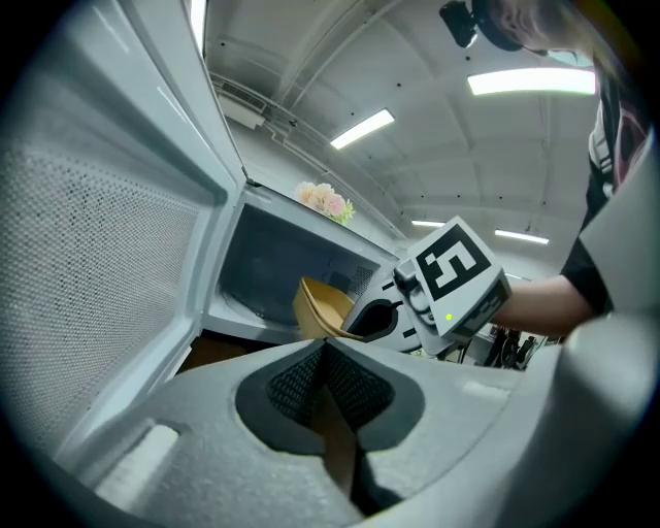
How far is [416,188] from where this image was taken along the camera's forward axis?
145.79 inches

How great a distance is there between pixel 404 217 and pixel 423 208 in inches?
27.67

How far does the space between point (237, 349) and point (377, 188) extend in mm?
4608

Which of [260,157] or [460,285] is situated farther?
[260,157]

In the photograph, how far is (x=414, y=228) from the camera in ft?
16.779

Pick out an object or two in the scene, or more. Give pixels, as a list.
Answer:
- container (322, 308)

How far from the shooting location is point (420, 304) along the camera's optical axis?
131 mm

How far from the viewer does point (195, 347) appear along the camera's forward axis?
172 millimetres

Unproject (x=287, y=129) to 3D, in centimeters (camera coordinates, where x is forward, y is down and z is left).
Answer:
(245.3, -259.7, 80.4)

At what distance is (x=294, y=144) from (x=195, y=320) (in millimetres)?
3484

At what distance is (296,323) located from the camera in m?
0.302

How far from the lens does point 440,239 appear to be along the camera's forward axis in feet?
0.390

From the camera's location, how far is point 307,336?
0.663 ft

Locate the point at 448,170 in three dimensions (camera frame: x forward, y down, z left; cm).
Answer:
(264.2, -201.5, -263.6)

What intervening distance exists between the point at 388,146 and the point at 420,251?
3832 millimetres

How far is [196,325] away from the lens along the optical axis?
16.5 centimetres

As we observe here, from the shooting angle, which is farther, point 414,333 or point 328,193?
point 328,193

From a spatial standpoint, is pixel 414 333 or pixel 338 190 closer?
pixel 414 333
